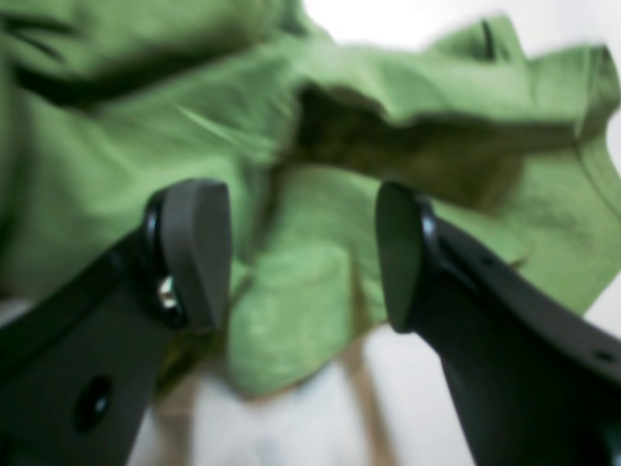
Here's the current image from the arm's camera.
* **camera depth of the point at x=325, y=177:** 15.2 centimeters.
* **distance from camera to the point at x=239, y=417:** 16.2 centimeters.
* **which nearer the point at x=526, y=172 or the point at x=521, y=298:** The point at x=521, y=298.
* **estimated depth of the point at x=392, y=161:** 16.3 centimeters.
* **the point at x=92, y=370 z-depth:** 6.4 centimeters.
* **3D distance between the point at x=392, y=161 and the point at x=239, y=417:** 13.6 centimeters.
